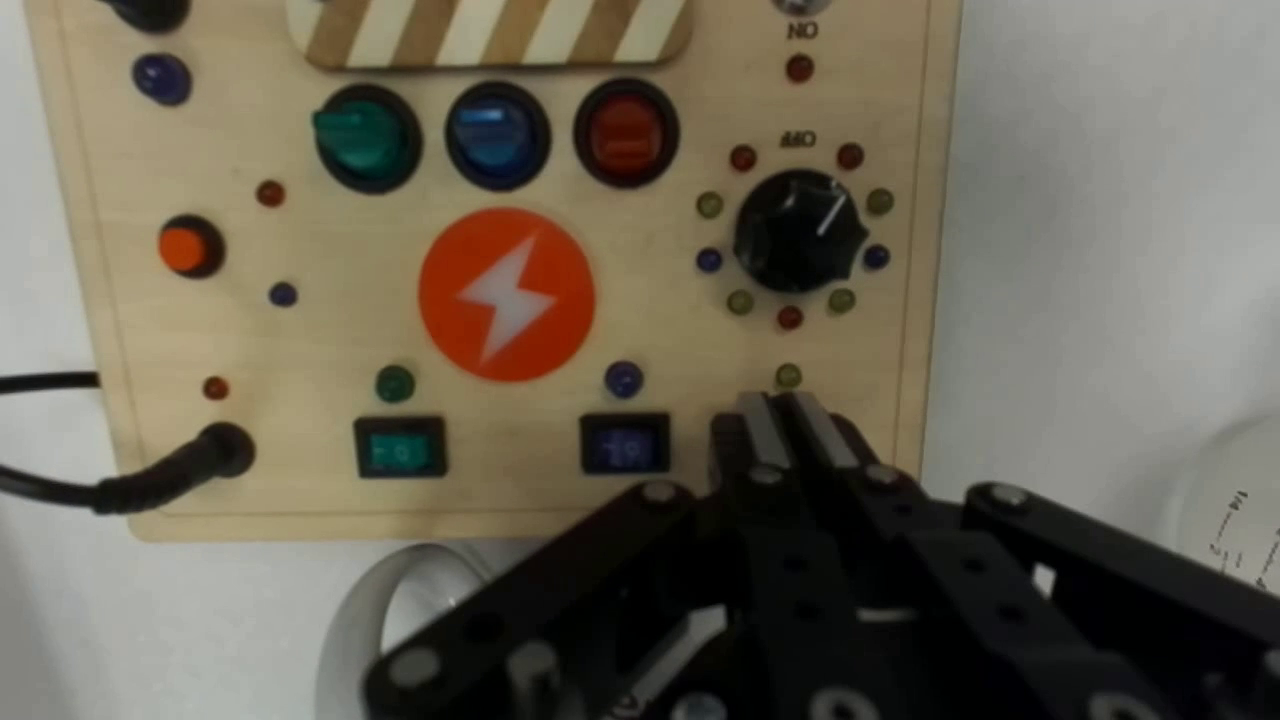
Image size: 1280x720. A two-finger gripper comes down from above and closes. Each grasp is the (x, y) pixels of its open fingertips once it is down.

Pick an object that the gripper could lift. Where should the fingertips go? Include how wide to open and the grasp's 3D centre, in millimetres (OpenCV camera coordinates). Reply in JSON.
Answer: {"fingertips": [[785, 377], [819, 75]], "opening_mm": 64, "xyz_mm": [35, -27, 158]}

